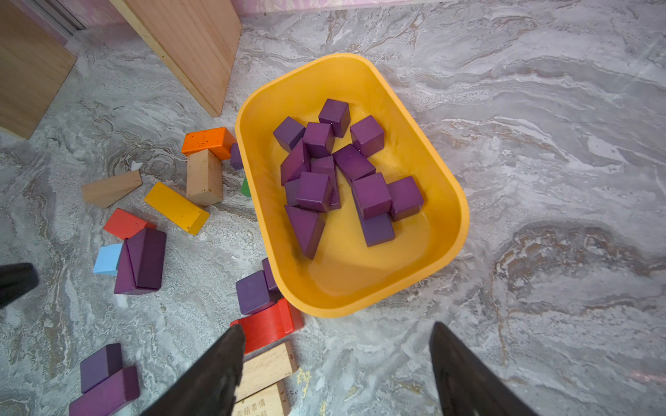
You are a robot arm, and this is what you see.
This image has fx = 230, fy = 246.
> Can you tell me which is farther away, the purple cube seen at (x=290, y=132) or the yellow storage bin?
purple cube
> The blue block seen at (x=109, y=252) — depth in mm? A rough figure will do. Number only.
268
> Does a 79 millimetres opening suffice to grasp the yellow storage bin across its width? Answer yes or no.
no
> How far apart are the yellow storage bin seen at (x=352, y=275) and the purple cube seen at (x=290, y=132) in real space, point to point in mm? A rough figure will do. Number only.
169
